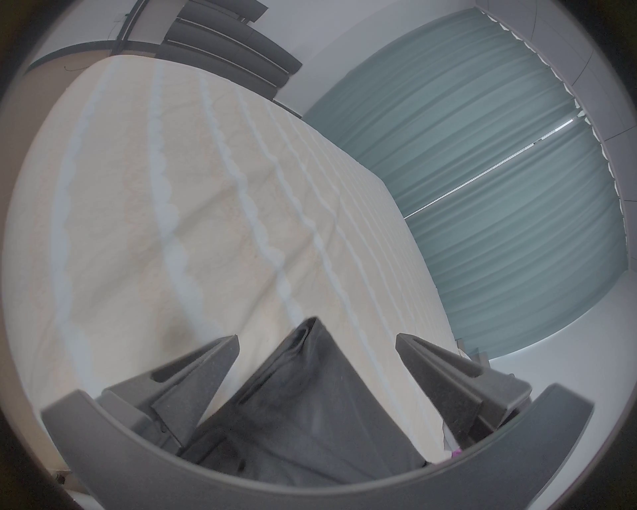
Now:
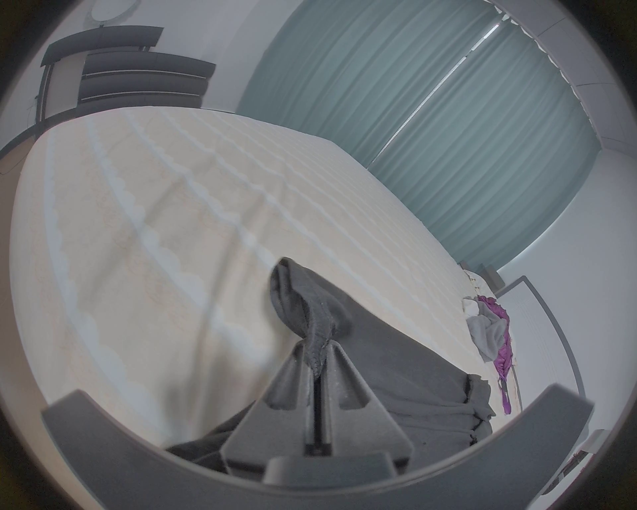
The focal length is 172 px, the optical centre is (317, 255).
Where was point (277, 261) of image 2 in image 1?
[303, 320]
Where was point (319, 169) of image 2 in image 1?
[367, 212]
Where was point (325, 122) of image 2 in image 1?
[381, 159]
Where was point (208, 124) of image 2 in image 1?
[279, 126]
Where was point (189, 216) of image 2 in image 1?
[229, 241]
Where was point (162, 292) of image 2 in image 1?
[174, 333]
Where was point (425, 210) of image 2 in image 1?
[443, 278]
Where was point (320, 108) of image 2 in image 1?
[382, 144]
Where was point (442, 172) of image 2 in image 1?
[473, 247]
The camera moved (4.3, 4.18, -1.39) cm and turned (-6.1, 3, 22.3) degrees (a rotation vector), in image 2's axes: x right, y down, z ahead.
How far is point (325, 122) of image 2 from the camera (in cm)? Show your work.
Match in image 1: (381, 159)
Lens distortion: too large to triangulate
Depth by eye ≈ 130.3 cm
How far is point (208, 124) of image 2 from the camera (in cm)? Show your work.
Match in image 1: (279, 126)
Lens distortion: too large to triangulate
Depth by eye ≈ 28.1 cm
